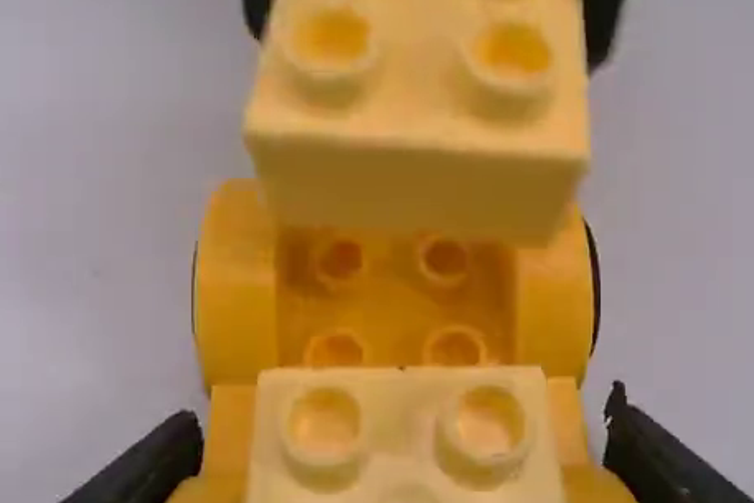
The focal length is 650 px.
> Are my finger tips less than 10 cm off from the raised brick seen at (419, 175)? Return a boolean.
True
